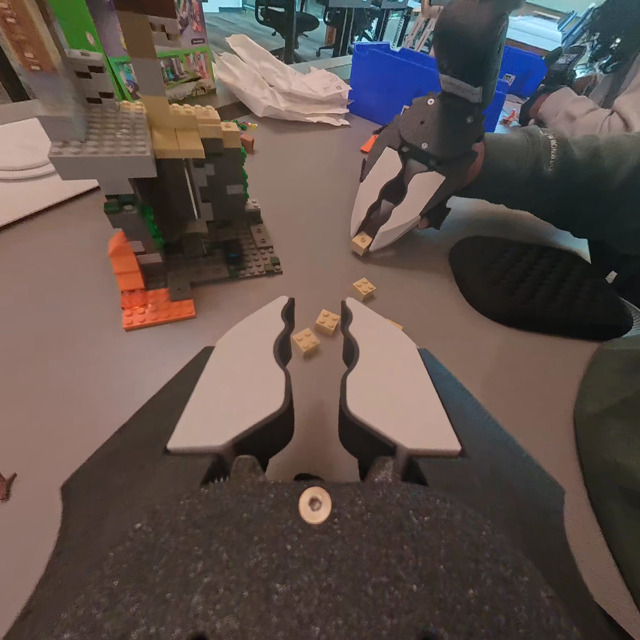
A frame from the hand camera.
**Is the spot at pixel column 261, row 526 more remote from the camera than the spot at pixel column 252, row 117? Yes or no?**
No

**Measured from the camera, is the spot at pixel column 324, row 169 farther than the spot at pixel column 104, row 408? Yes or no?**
Yes

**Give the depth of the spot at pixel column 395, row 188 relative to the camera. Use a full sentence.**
Seen from the camera, the spot at pixel column 395, row 188 lies at a depth of 30.5 centimeters.

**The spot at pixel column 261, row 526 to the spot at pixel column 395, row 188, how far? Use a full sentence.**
The Euclidean distance from the spot at pixel column 261, row 526 to the spot at pixel column 395, row 188 measures 33.2 centimeters.

